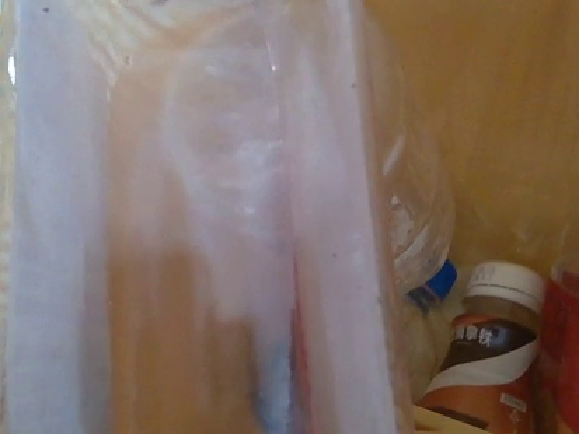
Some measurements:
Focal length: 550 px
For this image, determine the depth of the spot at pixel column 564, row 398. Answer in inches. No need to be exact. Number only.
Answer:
9
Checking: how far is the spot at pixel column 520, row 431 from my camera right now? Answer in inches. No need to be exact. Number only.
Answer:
9
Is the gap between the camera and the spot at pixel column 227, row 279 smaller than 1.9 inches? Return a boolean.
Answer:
False
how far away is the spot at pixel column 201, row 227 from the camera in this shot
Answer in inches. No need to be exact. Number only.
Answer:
3
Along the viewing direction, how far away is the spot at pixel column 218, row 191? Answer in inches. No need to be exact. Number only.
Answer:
3
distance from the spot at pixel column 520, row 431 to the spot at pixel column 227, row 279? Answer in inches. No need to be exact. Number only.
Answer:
8
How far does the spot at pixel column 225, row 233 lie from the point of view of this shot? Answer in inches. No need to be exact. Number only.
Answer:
3
